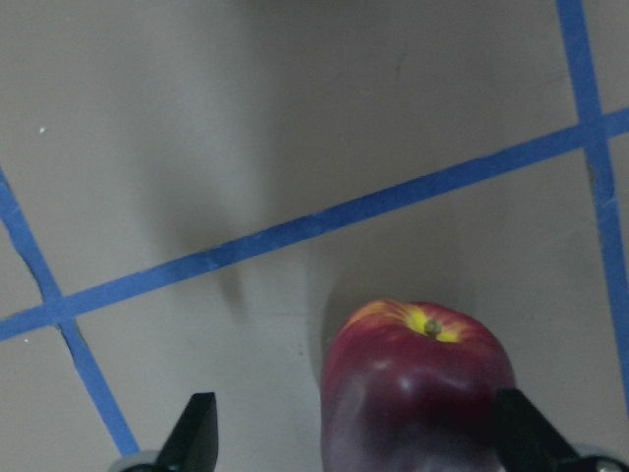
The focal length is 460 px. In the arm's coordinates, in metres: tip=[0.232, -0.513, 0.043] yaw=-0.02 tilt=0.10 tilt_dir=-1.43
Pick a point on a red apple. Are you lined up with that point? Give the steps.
Red apple: at (416, 371)
Going straight down, the gripper lands at: (352, 401)
Error right in the picture ≈ 0.020 m
Error up in the picture ≈ 0.017 m
Picture right, in the arm's axes = (cos(yaw), sin(yaw)) = (cos(-0.02), sin(-0.02)) = (1.000, -0.020)
Picture up, in the arm's axes = (-sin(yaw), cos(yaw)) = (0.020, 1.000)
Move = error right × picture right + error up × picture up = 0.020 × (1.000, -0.020) + 0.017 × (0.020, 1.000) = (0.020, 0.017) m
Target = tip + move = (0.232, -0.513) + (0.020, 0.017) = (0.252, -0.496) m
Length of the move = √(0.020² + 0.017²) = 0.026 m
Lined up (within 0.02 m)? 0.026 ≥ 0.02, so no
